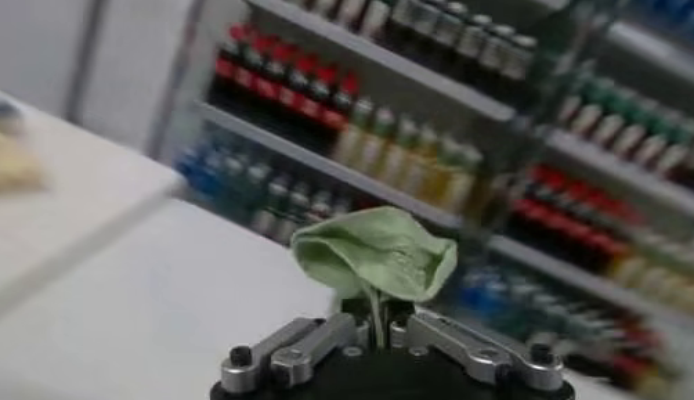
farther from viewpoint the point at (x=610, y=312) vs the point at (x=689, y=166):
point at (x=610, y=312)
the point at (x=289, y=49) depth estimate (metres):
1.40
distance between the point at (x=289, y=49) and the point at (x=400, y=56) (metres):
0.36
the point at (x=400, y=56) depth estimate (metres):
1.26
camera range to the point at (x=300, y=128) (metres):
1.35
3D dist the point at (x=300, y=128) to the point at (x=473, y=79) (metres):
0.53
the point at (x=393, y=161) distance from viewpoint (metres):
1.36
